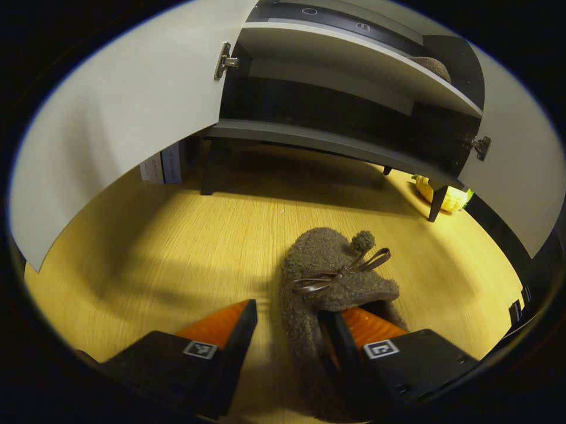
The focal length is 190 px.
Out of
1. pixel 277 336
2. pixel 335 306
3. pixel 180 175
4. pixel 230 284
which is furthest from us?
pixel 180 175

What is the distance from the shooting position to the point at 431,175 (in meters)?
0.241

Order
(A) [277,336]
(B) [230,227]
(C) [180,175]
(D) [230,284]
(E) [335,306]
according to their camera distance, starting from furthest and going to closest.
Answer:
(C) [180,175], (B) [230,227], (D) [230,284], (A) [277,336], (E) [335,306]

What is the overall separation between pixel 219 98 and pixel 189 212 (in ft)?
0.570

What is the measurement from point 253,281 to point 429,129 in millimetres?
536

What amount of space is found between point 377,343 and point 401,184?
0.543 m

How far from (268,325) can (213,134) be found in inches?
9.26

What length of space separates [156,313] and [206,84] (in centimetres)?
24.8

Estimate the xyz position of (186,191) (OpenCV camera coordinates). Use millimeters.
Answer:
(-156, -37, 274)

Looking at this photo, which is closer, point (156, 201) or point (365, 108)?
point (156, 201)

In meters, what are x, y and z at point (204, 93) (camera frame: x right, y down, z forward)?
(-0.079, -0.133, 0.141)

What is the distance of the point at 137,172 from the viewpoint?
308 millimetres

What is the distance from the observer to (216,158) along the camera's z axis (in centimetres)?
24.7

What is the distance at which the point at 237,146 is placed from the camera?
243mm

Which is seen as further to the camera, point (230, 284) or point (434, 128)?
point (434, 128)

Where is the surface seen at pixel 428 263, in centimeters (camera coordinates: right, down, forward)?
(22.8, 9.1, 22.0)

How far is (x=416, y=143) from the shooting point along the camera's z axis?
384 mm

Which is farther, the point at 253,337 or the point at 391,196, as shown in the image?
the point at 391,196

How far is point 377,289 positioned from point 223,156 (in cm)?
25.4

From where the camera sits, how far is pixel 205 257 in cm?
18.2

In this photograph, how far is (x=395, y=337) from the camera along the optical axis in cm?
6.5

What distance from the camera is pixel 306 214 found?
0.274 meters

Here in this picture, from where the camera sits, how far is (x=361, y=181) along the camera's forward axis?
421 mm
